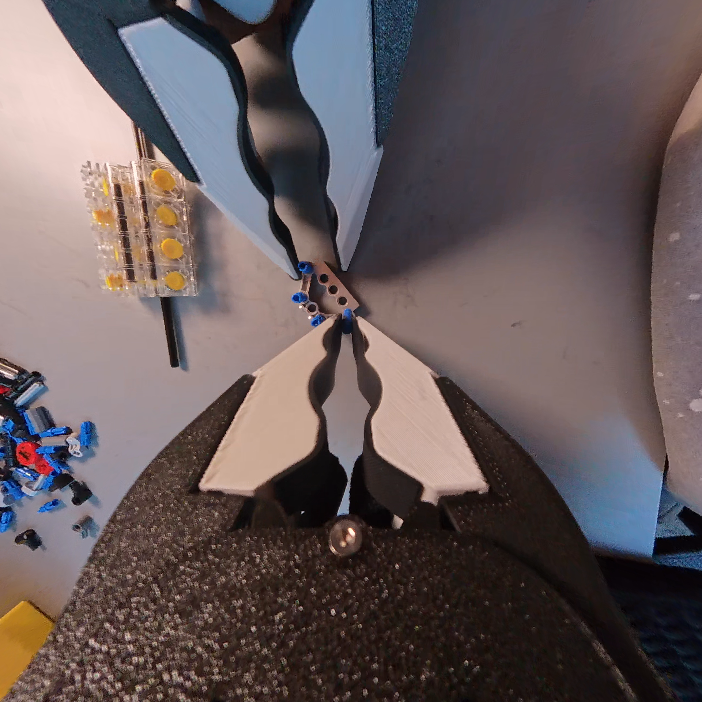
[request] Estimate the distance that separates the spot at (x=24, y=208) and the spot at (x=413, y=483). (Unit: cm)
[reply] Roughly 25.6 cm
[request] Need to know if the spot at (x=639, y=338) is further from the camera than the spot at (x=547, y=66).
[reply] Yes
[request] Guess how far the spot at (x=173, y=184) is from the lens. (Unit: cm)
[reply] Roughly 15.0 cm
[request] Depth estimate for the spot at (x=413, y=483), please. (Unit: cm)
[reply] Roughly 6.5 cm
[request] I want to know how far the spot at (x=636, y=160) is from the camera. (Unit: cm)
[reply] Roughly 15.1 cm
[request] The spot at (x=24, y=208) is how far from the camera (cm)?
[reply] Roughly 17.1 cm
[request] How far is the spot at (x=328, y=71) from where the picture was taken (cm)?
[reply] Roughly 9.1 cm
